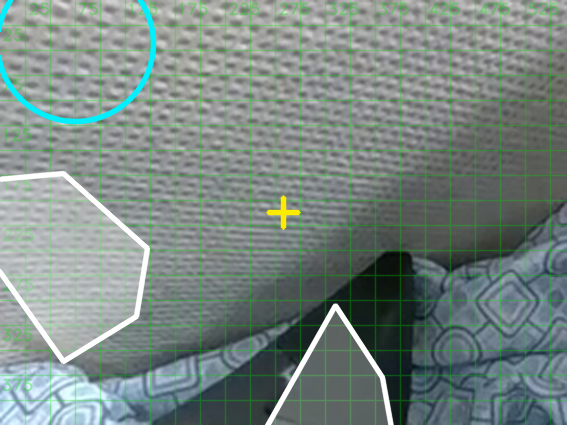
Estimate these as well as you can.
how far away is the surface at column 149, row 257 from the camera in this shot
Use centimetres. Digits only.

10.9

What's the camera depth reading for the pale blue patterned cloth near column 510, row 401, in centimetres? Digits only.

10.7

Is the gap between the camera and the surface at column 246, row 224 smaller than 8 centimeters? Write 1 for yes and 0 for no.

0

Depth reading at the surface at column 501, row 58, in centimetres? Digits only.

8.5

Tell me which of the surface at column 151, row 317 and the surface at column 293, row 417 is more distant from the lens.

surface at column 151, row 317

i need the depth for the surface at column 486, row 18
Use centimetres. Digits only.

7.9

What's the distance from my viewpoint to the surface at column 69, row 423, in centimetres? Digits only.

12.2

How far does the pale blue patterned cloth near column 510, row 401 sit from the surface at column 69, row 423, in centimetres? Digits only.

6.8

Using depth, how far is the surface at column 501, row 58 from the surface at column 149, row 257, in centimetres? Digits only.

5.7

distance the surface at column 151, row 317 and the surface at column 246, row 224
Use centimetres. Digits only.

2.7

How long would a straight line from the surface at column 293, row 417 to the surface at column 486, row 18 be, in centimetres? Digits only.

4.8

